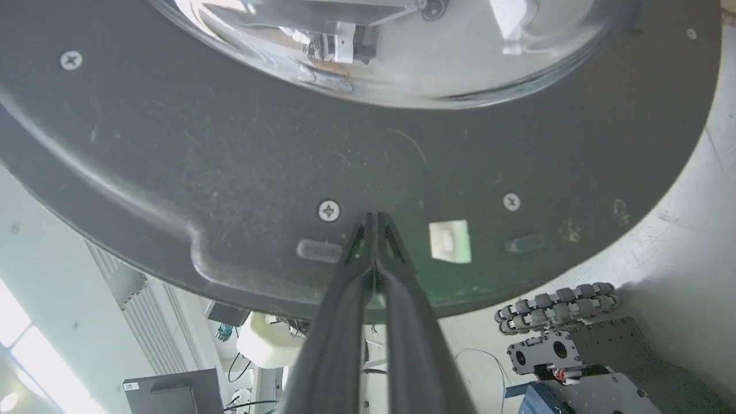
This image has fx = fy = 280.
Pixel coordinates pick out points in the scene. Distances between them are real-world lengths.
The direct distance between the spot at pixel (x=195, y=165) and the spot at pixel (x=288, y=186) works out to 0.04 m.
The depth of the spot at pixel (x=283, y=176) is 0.14 m.
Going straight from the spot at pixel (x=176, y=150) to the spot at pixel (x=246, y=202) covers 0.04 m.
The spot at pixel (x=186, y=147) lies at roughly 0.13 m from the camera.
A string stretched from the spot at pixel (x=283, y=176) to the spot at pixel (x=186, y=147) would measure 0.05 m.
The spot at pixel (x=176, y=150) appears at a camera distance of 0.13 m.
